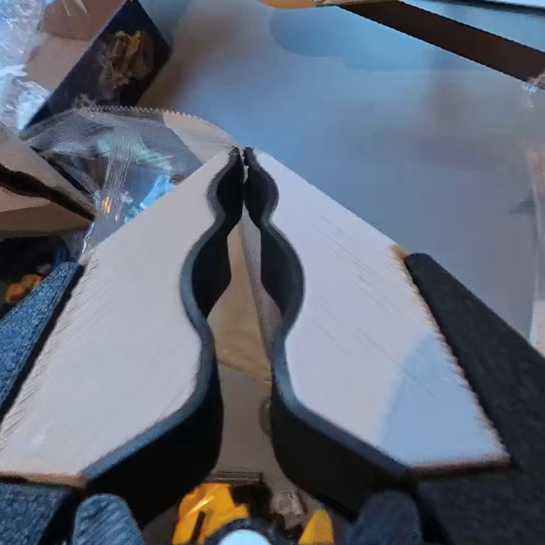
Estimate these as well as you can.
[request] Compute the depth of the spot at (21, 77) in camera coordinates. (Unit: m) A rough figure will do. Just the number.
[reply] 0.43
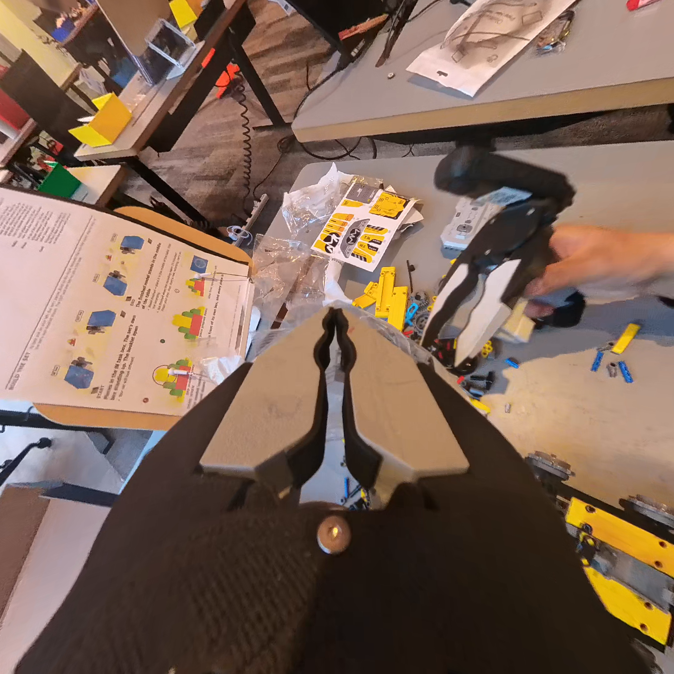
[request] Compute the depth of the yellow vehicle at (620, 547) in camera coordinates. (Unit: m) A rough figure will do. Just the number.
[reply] 0.24
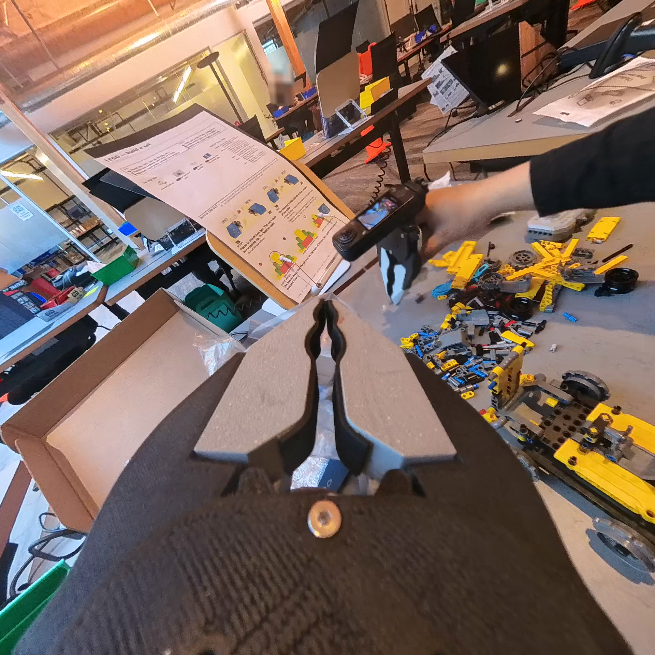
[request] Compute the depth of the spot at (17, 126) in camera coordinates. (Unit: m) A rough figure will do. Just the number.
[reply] 4.04
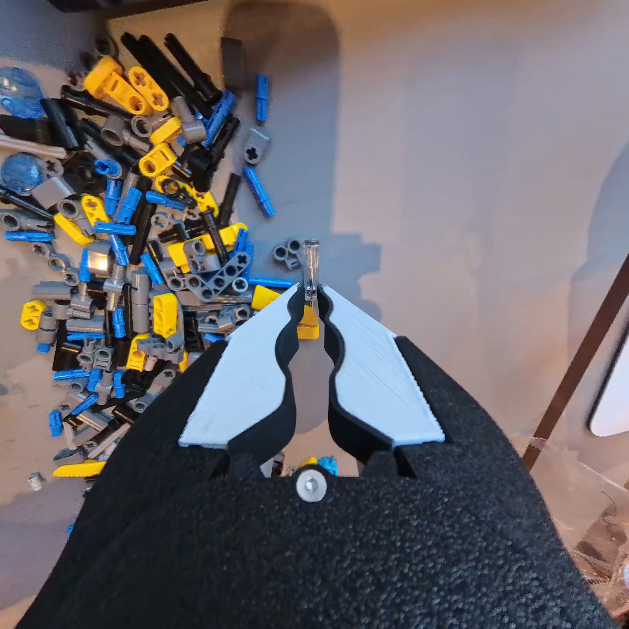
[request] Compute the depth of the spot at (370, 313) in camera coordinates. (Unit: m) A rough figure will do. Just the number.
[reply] 0.17
